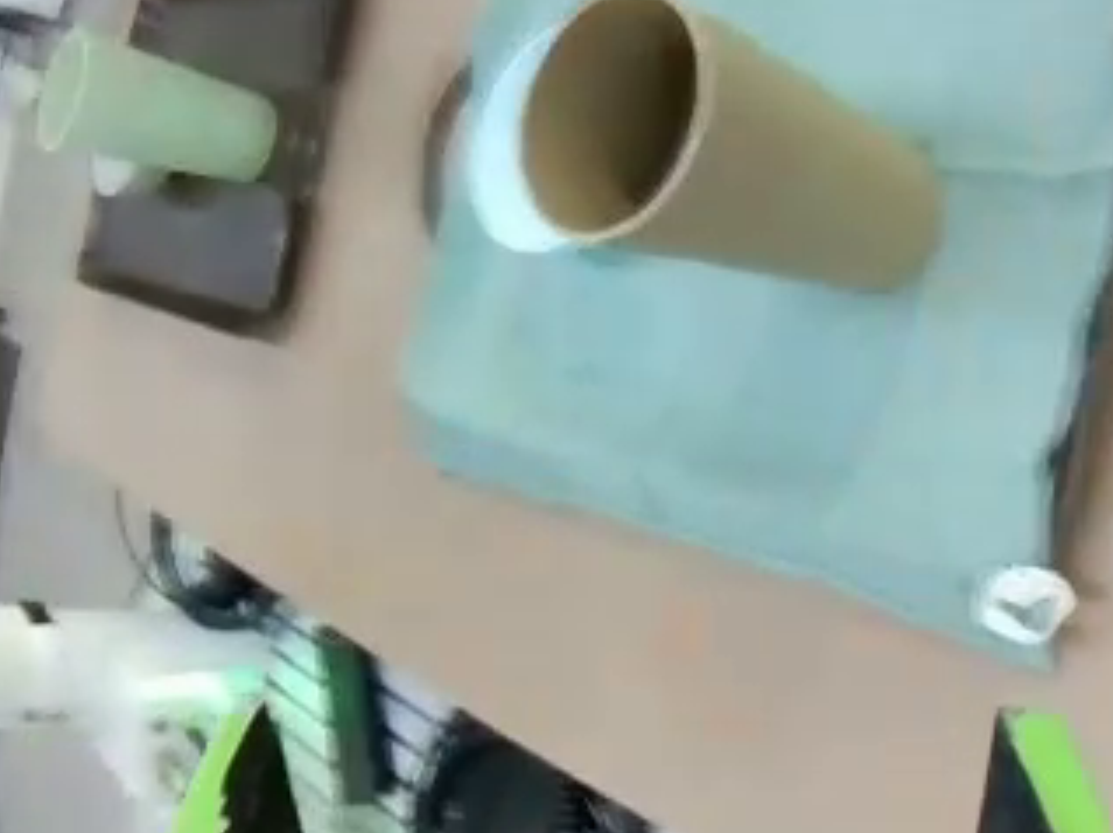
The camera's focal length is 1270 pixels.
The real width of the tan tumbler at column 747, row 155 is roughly 75 mm.
